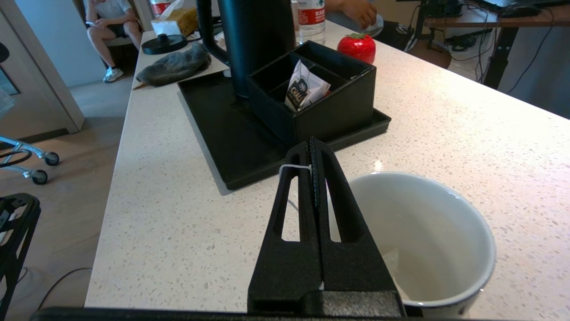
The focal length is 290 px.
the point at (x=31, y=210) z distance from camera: 44.6 cm
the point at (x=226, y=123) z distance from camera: 47.0 cm
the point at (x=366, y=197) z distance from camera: 19.6 cm
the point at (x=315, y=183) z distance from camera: 10.1 cm
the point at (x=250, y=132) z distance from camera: 43.9 cm
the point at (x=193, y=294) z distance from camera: 24.5 cm
